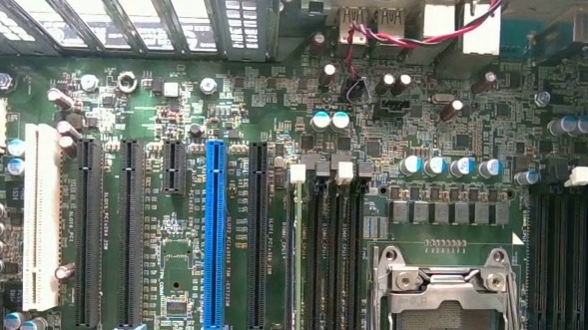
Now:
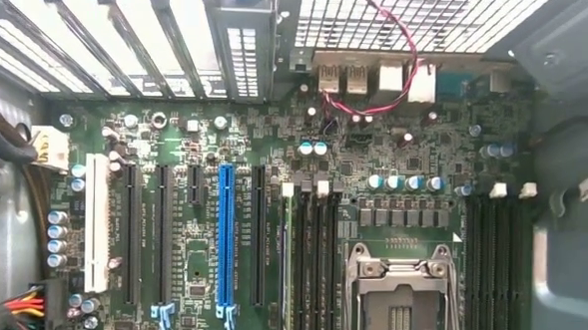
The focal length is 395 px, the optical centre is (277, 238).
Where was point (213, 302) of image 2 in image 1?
[197, 323]
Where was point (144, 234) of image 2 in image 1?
[106, 233]
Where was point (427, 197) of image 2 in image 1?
[479, 186]
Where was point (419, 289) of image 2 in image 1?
[470, 307]
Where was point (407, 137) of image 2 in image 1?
[457, 104]
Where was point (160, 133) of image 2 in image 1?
[128, 99]
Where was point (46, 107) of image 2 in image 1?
out of view
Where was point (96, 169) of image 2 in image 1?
[39, 145]
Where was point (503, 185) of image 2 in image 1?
[586, 170]
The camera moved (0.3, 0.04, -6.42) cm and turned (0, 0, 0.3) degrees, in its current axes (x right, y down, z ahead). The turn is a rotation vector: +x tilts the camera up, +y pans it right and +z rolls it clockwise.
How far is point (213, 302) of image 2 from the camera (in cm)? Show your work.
Match in image 1: (197, 323)
Lens distortion: small
Corrected for the turn = (197, 323) rotated by (0, 0, -0.3) degrees = (197, 323)
Disparity in y = 323 - 302 = 21 px
Pixels from centre = 323 - 238 = 85 px
Depth = (focal length * move down - pixels from centre * move ahead) / disparity = (395 * 0.04 - 85 * (-6.42)) / 21 = (15.8 - (-545.7)) / 21 = 561.5 / 21 = 26.7 cm
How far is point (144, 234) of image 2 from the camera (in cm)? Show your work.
Match in image 1: (106, 233)
Lens distortion: small
Corrected for the turn = (106, 233) rotated by (0, 0, -0.3) degrees = (106, 234)
Disparity in x = 106 - 144 = -38 px
Pixels from centre = 106 - 277 = -171 px
Depth = (focal length * move right - pixels from centre * move ahead) / disparity = (395 * 0.3 - (-171) * (-6.42)) / (-38) = (118.5 - 1097.82) / (-38) = -979.32 / (-38) = 25.8 cm
